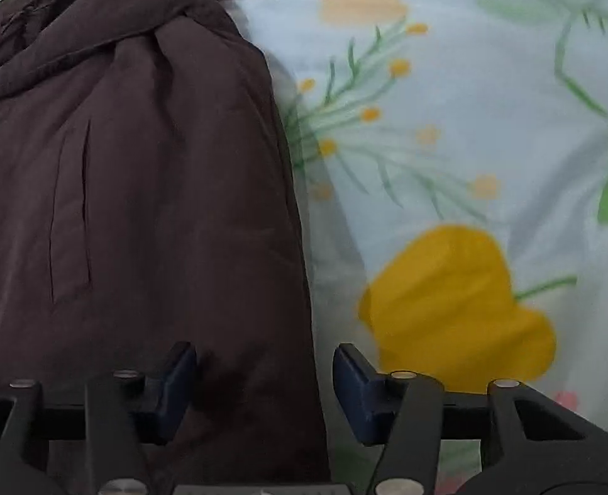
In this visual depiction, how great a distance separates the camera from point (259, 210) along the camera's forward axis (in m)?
0.174

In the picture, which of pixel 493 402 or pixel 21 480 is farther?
pixel 493 402

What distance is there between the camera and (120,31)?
0.965ft

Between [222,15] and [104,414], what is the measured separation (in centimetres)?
29.2

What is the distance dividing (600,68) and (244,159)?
0.205m

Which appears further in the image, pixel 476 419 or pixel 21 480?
pixel 476 419

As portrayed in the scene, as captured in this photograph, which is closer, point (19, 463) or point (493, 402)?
point (19, 463)

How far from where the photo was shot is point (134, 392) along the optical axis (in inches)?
3.61

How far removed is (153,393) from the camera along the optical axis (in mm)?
91

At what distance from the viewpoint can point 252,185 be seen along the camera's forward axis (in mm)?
180

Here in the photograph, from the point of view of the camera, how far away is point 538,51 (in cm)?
22.8

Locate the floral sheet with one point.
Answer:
[507,195]

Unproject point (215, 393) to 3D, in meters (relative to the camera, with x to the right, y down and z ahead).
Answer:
(-0.025, 0.043, 0.133)

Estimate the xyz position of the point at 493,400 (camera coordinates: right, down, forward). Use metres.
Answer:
(0.038, 0.029, 0.084)

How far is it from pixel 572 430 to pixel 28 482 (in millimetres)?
89

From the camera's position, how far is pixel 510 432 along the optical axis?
2.79 inches

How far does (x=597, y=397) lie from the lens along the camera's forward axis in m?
0.133

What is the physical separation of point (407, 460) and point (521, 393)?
0.117 feet
